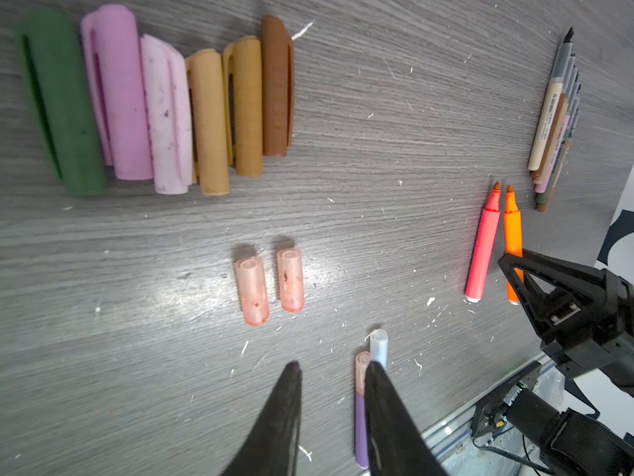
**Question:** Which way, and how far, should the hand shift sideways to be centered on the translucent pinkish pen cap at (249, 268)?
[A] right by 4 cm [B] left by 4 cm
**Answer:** [B]

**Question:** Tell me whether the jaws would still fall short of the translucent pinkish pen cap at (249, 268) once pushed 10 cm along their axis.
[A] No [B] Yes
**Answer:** [A]

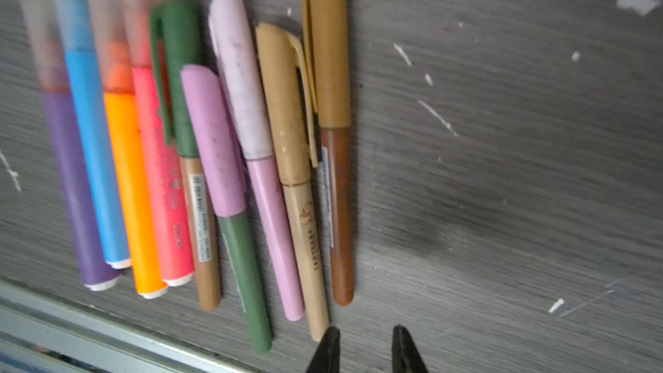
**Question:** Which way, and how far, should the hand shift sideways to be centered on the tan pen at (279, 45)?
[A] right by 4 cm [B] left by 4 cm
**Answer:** [B]

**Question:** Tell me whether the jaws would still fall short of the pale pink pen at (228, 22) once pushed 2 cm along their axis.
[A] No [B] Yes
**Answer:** [B]

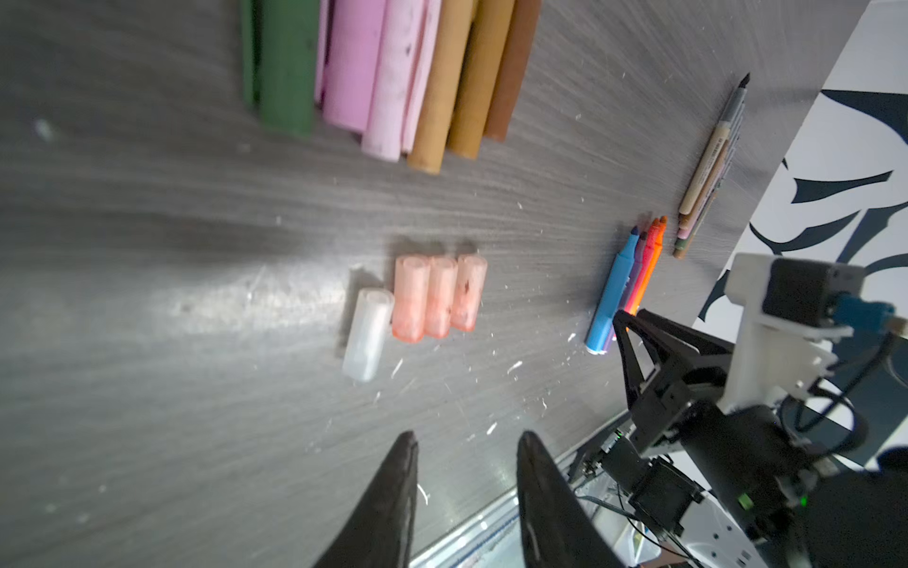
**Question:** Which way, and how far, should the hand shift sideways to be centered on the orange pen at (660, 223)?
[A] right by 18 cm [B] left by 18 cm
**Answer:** [A]

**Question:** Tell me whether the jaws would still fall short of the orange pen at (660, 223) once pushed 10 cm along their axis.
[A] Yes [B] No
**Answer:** [A]

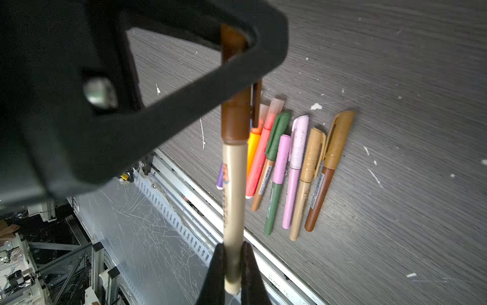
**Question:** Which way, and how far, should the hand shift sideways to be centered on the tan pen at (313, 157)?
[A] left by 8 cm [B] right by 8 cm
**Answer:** [B]

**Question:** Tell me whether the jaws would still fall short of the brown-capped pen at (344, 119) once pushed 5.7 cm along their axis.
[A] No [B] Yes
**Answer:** [B]

